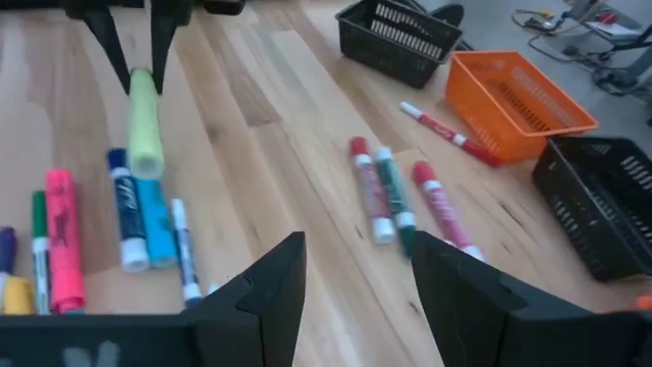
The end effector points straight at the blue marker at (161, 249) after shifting 5 inches left and 3 inches down.
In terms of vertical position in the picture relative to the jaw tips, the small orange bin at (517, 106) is further up.
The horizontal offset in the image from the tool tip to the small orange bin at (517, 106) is 10 inches right.
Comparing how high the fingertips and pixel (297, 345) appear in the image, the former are higher.
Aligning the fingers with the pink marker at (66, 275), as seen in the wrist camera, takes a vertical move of 3 inches down.
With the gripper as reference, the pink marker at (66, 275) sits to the left.
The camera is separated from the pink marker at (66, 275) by 9 inches.
